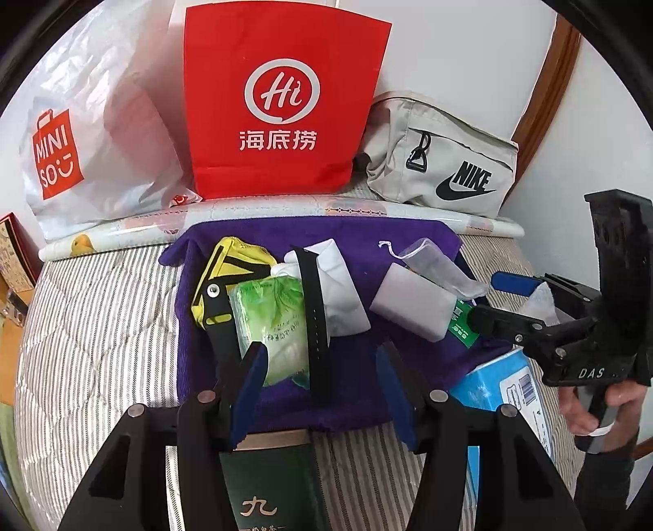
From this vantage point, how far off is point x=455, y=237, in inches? 12
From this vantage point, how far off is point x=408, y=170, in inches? 13
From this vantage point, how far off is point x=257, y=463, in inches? 4
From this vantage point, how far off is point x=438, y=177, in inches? 13
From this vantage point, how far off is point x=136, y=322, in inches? 8
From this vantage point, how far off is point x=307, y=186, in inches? 13
